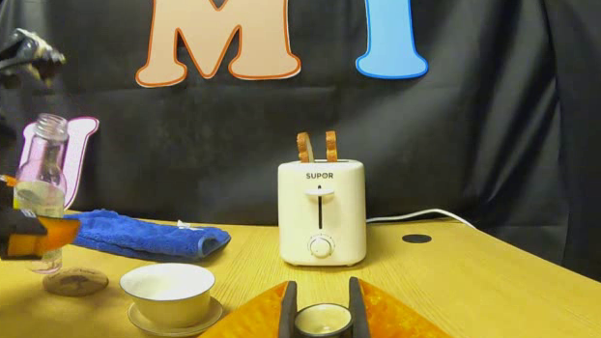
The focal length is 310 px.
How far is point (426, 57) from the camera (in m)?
0.722
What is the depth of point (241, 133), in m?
0.717
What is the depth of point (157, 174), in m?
0.713
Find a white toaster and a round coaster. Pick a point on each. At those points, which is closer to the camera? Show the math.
White toaster: at (323, 240), depth ≈ 42.4 cm
Round coaster: at (138, 320), depth ≈ 21.3 cm
Compare the depths: 21.3 < 42.4
Answer: round coaster
